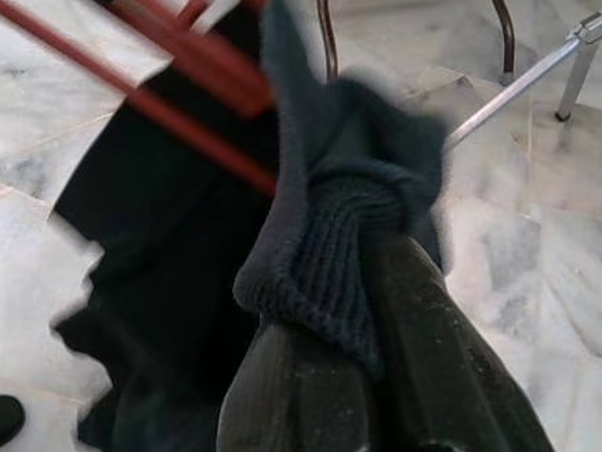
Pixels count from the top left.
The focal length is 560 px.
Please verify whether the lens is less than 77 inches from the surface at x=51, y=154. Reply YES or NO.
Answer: YES.
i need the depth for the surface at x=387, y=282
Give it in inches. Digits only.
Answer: 2.7
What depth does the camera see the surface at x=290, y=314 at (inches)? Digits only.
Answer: 2.5
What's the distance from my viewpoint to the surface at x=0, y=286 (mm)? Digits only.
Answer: 738
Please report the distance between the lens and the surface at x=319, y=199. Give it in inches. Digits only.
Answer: 3.2
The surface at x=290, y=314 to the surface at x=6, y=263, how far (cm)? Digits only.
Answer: 80.9
